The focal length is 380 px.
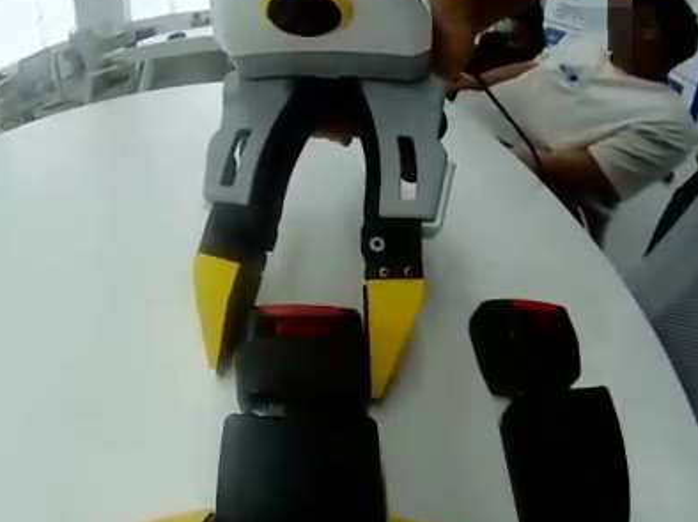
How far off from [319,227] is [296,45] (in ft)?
0.443

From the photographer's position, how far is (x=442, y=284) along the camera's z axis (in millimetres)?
222

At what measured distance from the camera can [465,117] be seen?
21.43 inches

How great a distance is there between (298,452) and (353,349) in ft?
0.174

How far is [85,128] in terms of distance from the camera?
1.354 ft

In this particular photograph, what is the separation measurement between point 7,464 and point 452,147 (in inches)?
18.64

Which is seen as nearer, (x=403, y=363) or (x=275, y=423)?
(x=275, y=423)

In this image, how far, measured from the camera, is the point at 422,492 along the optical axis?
125 millimetres

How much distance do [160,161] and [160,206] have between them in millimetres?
89

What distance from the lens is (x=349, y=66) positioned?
0.143 meters

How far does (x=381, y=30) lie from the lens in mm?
124

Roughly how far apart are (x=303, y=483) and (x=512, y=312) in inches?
5.04

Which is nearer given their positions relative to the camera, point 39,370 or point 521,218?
point 39,370

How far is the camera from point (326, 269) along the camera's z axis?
0.216 meters

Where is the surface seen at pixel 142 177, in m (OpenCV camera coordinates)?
(-0.175, -0.082, 0.289)

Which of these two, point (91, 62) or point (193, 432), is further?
point (91, 62)

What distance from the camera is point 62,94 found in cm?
247.9

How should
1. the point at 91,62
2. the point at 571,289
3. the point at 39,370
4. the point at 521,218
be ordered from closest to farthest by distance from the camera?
the point at 39,370 < the point at 571,289 < the point at 521,218 < the point at 91,62

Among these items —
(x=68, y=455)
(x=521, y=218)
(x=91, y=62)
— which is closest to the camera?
(x=68, y=455)

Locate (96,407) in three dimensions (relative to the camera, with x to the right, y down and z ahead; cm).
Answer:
(-11.1, 6.1, 12.8)

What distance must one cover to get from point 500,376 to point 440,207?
78 mm

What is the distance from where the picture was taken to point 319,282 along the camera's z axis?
0.681 feet

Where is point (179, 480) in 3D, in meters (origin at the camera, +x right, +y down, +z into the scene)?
(-0.063, 0.082, 0.113)
